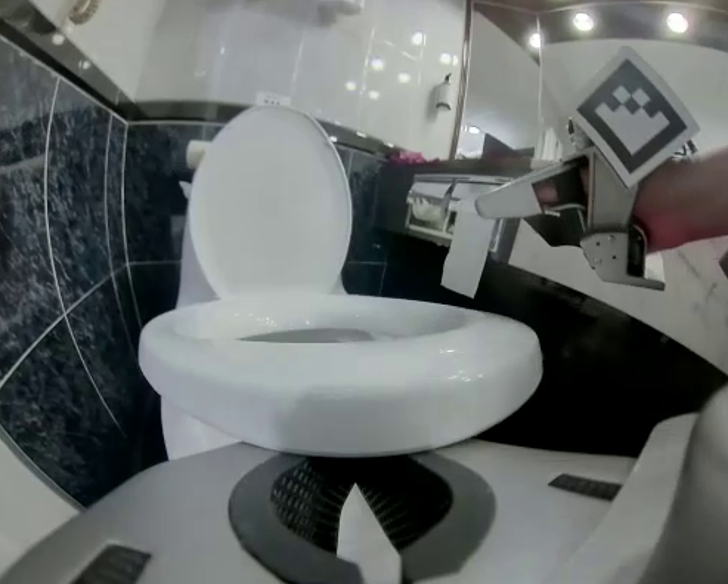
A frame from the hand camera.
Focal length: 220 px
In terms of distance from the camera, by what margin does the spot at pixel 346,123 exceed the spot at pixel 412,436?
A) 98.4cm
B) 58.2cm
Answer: B
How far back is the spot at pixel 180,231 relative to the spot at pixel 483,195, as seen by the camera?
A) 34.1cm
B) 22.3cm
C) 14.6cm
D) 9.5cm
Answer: A
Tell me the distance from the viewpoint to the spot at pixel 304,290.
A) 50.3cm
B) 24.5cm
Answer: A
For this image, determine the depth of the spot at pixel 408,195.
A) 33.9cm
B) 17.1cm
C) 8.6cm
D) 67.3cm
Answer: D
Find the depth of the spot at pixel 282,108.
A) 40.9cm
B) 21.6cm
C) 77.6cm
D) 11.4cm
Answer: A
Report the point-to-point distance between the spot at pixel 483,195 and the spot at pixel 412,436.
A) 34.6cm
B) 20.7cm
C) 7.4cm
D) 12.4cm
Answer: B
